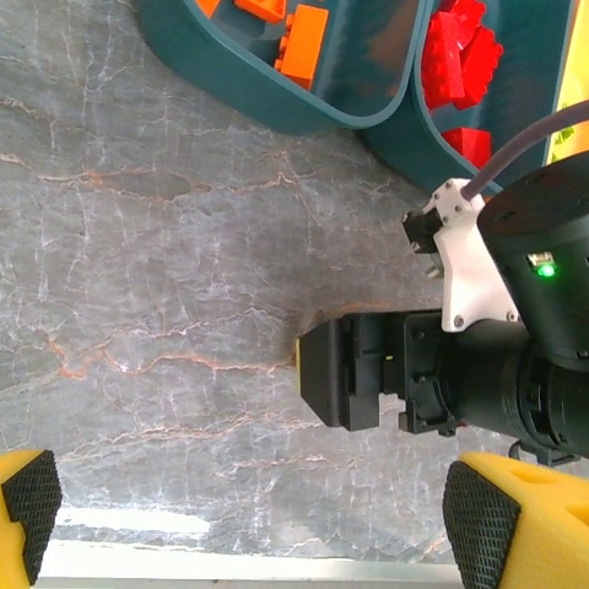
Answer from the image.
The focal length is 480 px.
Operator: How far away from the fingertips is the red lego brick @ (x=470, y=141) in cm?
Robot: ~37 centimeters
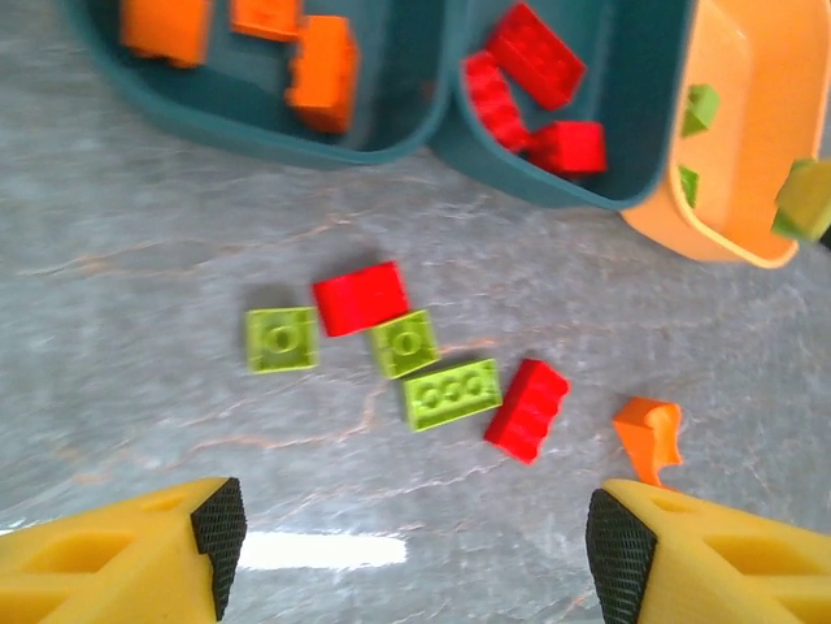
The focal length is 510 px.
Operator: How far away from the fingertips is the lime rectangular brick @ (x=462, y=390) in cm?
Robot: ~23 centimeters
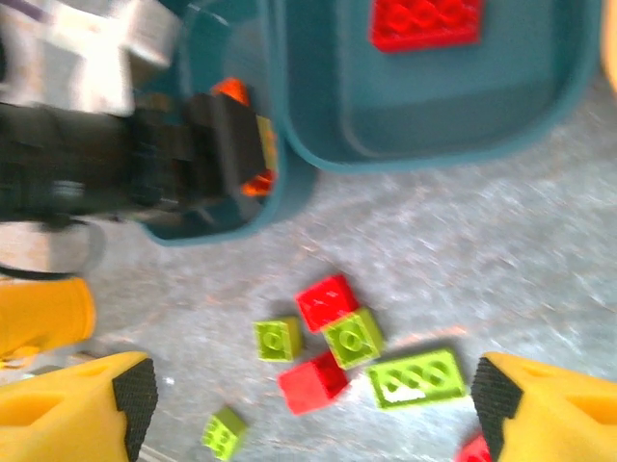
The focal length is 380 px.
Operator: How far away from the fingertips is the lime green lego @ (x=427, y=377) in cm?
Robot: ~19 centimeters
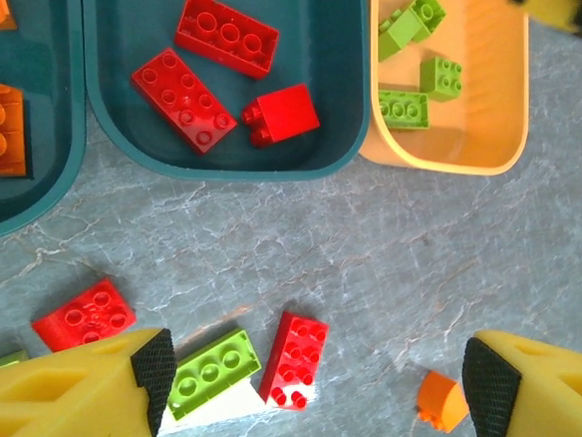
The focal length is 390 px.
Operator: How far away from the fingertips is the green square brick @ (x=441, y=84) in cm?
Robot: ~31 centimeters
